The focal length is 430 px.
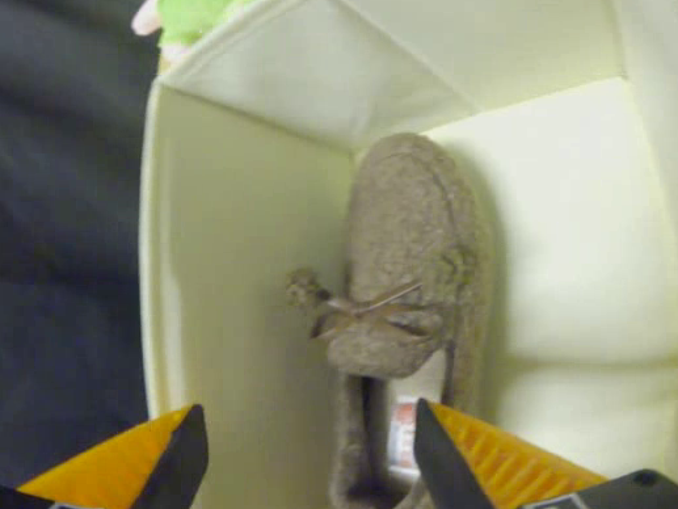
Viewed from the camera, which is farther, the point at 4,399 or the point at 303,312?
the point at 4,399

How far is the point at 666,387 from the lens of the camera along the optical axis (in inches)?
5.79

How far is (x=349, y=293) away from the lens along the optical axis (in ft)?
0.753

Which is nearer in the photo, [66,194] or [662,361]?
[662,361]

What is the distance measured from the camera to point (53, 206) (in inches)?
24.48

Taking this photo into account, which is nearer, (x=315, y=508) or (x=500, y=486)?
(x=500, y=486)

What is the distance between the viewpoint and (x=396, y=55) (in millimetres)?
165

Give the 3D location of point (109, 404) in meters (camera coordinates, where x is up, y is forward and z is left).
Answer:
(-0.323, 0.673, 0.421)

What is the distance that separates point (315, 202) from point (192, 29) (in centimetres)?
29.3

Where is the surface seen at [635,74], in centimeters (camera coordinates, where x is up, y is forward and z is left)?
(9.2, 14.5, -13.6)

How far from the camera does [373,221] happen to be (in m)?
0.222

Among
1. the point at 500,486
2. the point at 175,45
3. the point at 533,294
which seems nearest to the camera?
the point at 500,486

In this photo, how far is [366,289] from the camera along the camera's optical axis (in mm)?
216

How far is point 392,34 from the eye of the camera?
0.149 metres

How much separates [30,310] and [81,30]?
604 millimetres

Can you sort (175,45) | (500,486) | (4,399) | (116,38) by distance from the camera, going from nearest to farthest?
(500,486)
(175,45)
(4,399)
(116,38)

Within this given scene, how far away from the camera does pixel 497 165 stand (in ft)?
0.735

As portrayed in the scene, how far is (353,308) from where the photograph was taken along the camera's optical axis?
0.688ft

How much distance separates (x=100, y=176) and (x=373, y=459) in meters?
0.710

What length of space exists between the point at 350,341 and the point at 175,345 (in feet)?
0.265

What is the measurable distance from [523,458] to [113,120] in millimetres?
835

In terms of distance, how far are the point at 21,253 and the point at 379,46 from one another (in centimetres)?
69.8

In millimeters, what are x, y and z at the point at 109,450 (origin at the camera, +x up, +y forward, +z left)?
(-66, 100, 66)
